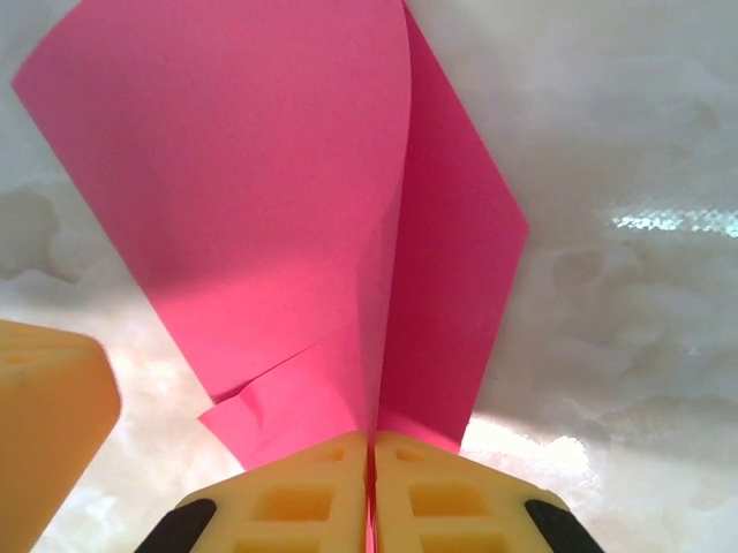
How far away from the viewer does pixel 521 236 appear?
92mm

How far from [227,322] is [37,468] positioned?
5.2cm

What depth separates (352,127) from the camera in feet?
0.314

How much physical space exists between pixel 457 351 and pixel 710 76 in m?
0.069

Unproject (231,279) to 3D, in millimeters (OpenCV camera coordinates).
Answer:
(-34, -1, 113)

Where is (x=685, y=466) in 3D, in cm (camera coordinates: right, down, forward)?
(6.7, 3.9, 9.4)

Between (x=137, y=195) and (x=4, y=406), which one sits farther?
(x=137, y=195)

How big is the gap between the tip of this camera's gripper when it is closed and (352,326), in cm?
2.8

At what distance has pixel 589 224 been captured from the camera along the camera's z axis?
8.9 cm

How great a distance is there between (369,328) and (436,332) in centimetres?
1.5

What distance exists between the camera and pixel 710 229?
0.083 m

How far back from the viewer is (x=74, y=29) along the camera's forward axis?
0.356ft

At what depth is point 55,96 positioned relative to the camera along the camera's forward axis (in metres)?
0.115

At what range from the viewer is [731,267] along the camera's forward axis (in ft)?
0.276

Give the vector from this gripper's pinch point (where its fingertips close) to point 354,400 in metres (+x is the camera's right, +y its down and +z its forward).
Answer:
(-0.004, -0.006, 0.017)

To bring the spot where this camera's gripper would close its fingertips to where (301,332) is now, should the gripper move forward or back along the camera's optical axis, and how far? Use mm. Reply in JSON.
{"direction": "forward", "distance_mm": 18}

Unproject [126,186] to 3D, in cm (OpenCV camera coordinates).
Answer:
(-6.2, -2.4, 11.5)

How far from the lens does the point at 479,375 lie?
101 millimetres

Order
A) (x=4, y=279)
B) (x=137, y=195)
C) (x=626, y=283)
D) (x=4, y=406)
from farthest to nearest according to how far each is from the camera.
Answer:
(x=4, y=279) > (x=137, y=195) > (x=626, y=283) > (x=4, y=406)

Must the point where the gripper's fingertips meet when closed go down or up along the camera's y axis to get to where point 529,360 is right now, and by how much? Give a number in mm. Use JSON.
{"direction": "up", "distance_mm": 18}

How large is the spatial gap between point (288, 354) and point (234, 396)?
0.022 m

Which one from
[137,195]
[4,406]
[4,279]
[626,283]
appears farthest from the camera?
[4,279]

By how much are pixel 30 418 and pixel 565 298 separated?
9.8 centimetres

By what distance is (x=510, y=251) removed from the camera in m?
0.093

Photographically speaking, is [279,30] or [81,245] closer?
[279,30]

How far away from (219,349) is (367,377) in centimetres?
4.1
